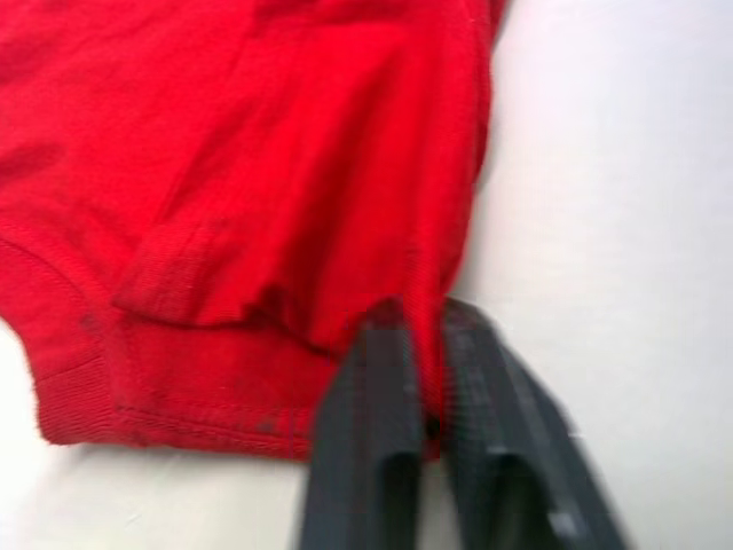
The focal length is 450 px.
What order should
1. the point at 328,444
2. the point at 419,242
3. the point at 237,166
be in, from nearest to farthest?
the point at 328,444
the point at 419,242
the point at 237,166

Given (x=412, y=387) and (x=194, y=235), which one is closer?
(x=412, y=387)

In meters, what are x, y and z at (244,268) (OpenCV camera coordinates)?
(-0.028, -0.001, 0.105)

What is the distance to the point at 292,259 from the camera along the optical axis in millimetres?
100

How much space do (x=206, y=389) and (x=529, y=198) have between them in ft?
0.29

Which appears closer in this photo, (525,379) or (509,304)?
(525,379)

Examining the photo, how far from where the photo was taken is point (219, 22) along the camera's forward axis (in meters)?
0.16

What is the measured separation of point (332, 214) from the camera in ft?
0.36

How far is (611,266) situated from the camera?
0.10 m

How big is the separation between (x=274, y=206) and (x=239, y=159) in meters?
0.03

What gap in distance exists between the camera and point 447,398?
0.230ft

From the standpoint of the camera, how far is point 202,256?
10.7 cm

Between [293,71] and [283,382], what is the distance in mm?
97

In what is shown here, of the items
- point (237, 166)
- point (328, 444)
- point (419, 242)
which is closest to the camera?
point (328, 444)

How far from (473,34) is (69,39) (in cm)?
16.2

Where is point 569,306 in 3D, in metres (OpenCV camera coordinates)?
(0.044, 0.007, 0.097)

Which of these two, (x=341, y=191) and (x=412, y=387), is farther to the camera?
(x=341, y=191)

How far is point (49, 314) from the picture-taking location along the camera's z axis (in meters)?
0.12

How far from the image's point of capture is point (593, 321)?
95mm

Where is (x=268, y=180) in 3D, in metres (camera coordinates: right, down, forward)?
(-0.026, -0.025, 0.120)

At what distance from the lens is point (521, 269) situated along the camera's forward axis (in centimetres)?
10.3

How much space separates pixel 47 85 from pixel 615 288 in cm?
20.3
